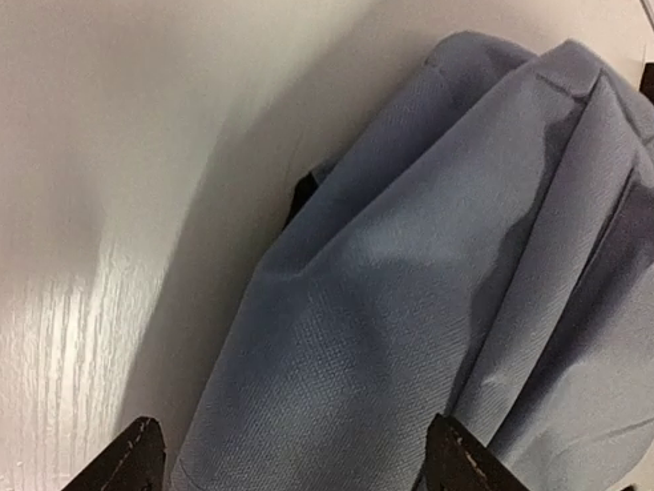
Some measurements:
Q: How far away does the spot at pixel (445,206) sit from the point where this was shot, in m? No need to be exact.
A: 0.12
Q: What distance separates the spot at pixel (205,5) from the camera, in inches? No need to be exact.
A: 4
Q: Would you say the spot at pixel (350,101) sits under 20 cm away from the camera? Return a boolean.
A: True
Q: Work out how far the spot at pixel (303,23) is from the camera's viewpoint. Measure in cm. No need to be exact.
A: 13
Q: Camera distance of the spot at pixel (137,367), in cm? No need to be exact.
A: 14
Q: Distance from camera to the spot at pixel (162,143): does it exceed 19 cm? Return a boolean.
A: False
